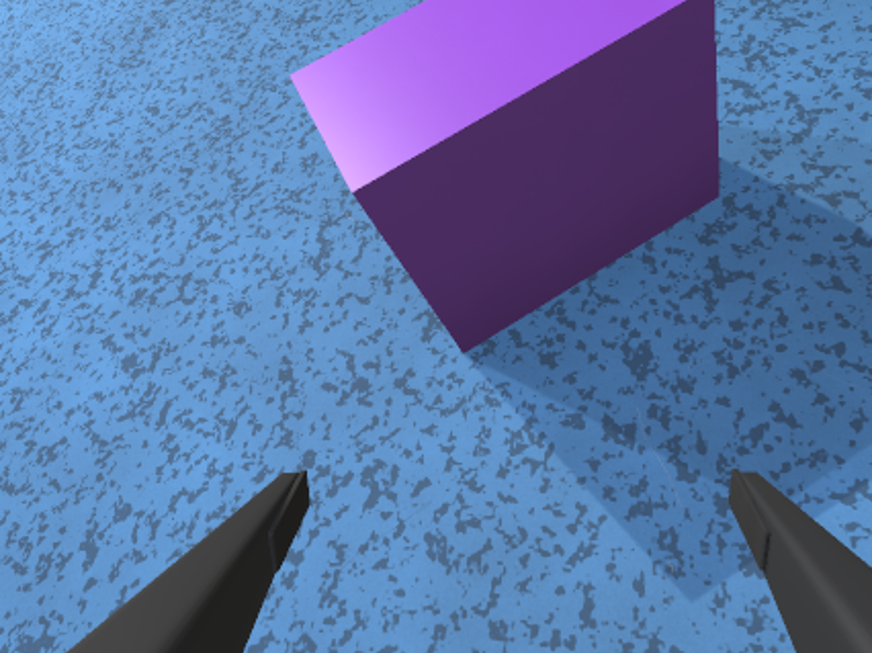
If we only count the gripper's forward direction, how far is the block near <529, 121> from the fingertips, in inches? It's 2.9 inches.
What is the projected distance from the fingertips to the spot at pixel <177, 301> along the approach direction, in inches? About 6.0 inches.
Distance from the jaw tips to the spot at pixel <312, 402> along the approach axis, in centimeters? About 10.2 centimeters along the axis.
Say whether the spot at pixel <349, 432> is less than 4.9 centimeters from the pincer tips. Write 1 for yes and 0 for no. 0
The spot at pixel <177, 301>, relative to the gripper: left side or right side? Left, as far as I can tell.
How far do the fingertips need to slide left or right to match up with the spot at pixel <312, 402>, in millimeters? Probably 68 millimeters to the left.
